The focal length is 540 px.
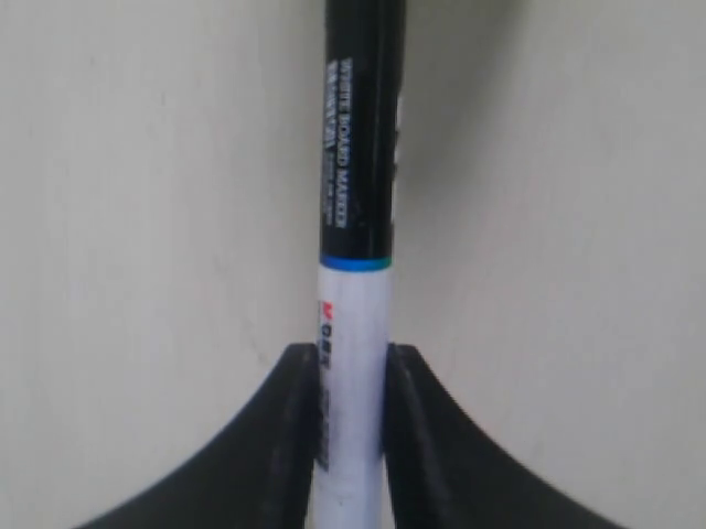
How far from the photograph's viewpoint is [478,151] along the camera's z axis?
0.143 metres

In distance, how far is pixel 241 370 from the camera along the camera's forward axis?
170mm

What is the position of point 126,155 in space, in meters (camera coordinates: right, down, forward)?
(-0.065, -0.024, 0.159)

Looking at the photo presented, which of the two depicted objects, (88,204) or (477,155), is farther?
(88,204)

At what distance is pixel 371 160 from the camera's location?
9.3 centimetres

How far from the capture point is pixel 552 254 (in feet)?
0.481

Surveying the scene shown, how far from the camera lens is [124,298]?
0.170m

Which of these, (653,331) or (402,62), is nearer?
(402,62)

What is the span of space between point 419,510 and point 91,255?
13.4 cm

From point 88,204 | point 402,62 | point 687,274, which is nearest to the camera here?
point 402,62

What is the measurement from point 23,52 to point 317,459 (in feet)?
0.454

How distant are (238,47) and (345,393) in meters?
0.096

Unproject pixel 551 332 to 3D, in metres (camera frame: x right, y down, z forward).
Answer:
(0.056, 0.026, 0.152)

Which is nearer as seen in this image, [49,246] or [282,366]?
[282,366]

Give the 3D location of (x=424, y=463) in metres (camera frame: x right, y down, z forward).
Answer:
(0.010, 0.030, 0.073)

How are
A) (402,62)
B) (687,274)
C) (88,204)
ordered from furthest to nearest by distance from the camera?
(88,204), (687,274), (402,62)

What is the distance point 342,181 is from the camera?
0.094 meters

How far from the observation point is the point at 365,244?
0.316 ft

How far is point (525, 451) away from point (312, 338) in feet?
0.233

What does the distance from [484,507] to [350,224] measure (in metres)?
0.049

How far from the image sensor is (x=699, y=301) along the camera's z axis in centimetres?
14.4

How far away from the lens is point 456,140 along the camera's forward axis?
0.470 feet

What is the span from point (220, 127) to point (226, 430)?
0.095 meters
